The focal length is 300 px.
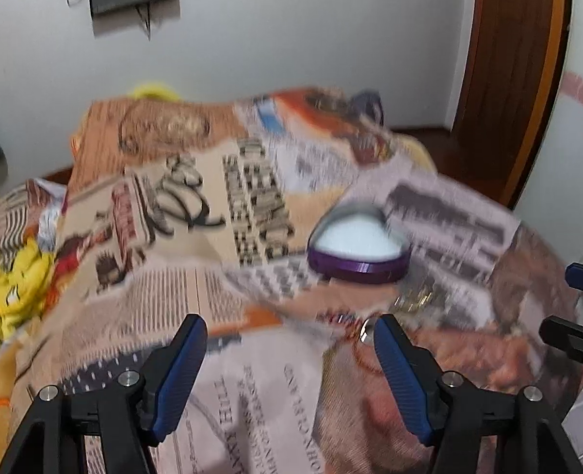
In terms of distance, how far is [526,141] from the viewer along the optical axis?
914 mm

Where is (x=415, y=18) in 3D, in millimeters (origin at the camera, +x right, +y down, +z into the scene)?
(779, -1384, 1384)

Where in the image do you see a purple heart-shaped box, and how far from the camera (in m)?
(358, 249), 0.285 m

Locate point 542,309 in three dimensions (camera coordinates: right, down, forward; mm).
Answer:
(260, 73, 220)

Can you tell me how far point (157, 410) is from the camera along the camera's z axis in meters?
0.064

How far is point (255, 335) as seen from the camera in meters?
0.207

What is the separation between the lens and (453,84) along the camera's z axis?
5.984ft

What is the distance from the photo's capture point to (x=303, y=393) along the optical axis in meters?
0.176

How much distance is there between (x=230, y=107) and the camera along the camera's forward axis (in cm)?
82.5

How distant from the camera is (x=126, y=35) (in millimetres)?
977

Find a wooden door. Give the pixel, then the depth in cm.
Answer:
(513, 52), 122.0 cm

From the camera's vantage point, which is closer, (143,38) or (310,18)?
(143,38)

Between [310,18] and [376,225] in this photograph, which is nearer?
[376,225]

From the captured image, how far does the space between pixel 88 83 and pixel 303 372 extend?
153.3 cm

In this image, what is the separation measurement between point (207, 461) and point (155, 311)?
12.0 cm

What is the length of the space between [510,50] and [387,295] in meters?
2.064

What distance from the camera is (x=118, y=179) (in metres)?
0.490

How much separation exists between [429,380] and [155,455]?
18.3 cm

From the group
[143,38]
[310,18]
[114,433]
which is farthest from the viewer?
[310,18]
